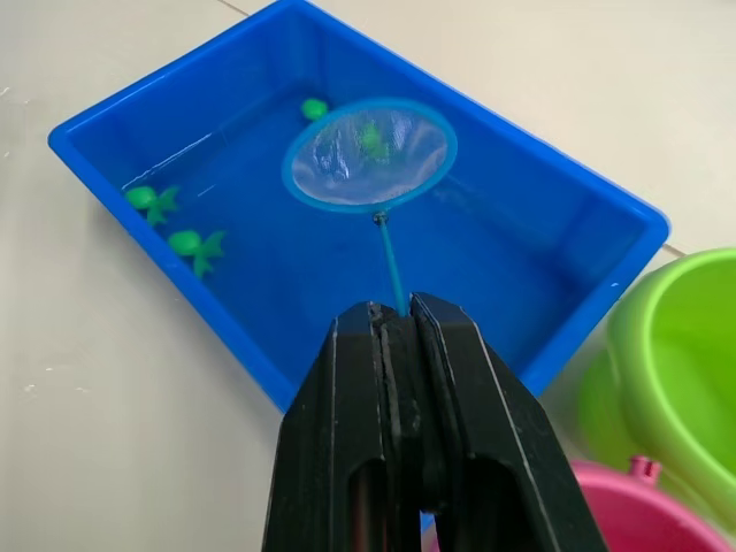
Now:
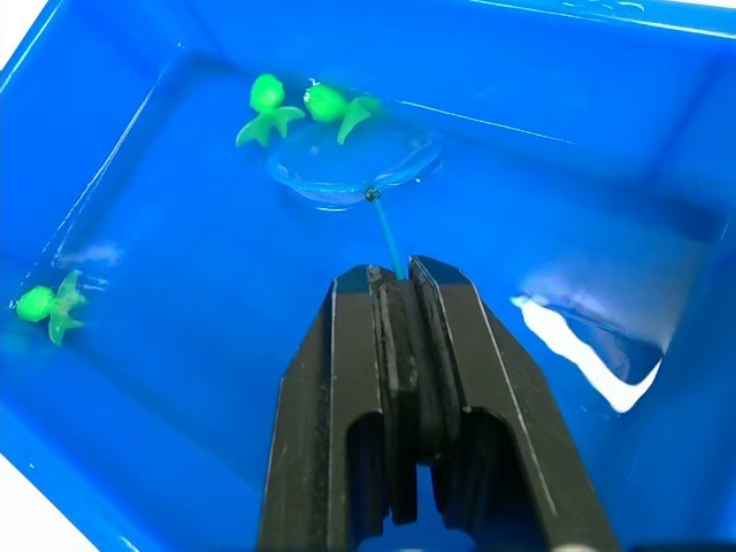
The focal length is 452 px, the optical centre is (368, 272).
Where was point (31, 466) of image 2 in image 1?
[150, 247]
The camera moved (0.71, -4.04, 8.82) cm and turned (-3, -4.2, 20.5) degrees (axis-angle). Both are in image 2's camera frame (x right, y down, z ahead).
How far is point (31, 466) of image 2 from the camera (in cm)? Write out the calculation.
Same point in image 1: (150, 247)
Lens distortion: small
Without the rotation = (150, 247) rotated by (3, 4.2, -20.5) degrees = (190, 295)
Shift in y = 295 - 466 = -171 px
Pixels from centre = 295 - 272 = 23 px
Depth = (focal length * move down - pixels from centre * move ahead) / shift = (452 * (-4.04) - 23 * 8.82) / (-171) = (-1826.08 - 202.86) / (-171) = -2028.94 / (-171) = 11.9 cm
